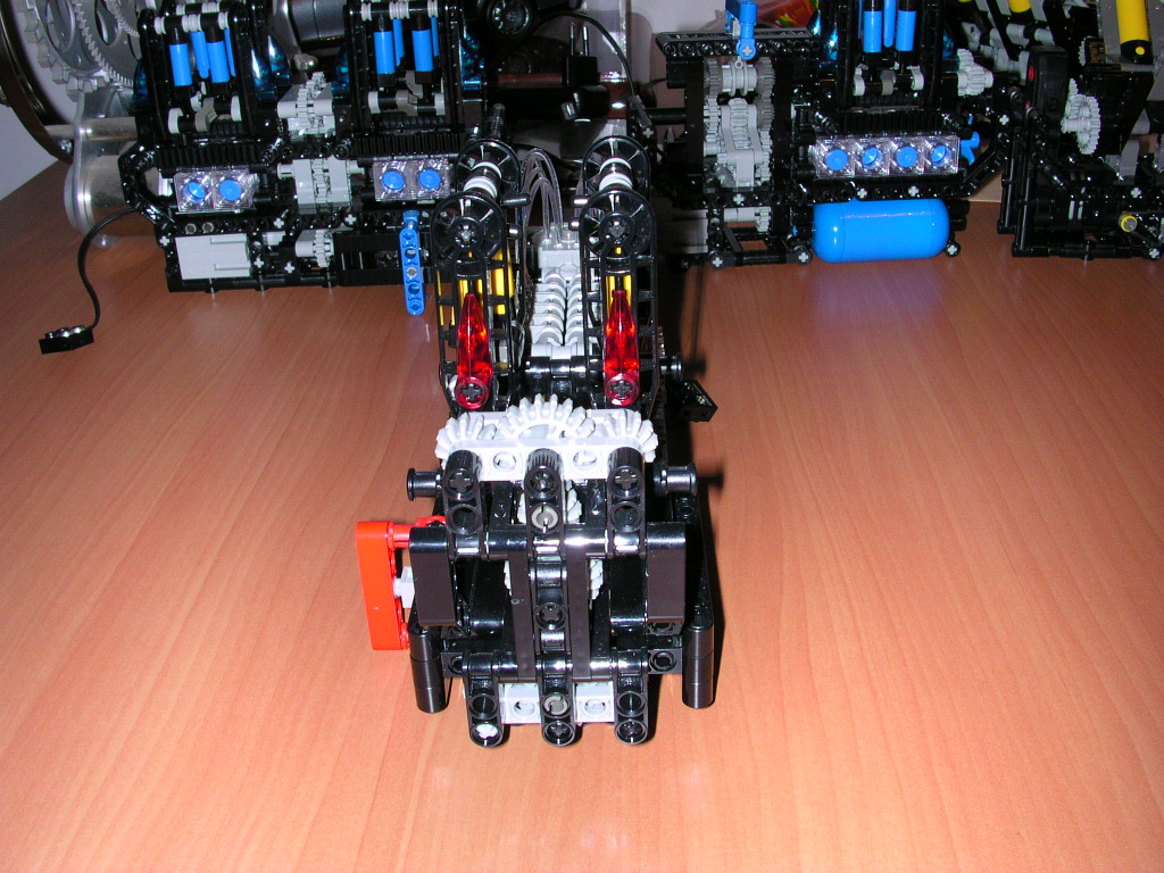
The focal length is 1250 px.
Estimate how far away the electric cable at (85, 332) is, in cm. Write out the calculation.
Edges: (122, 209), (61, 352)
True span ≈ 6.9 cm
Span in pixels = √((122 - 61)² + (352 - 209)²) = 155 px
Distance = focal length × true span / span in pixels = 1250 × 6.9 / 155 = 55.6 cm
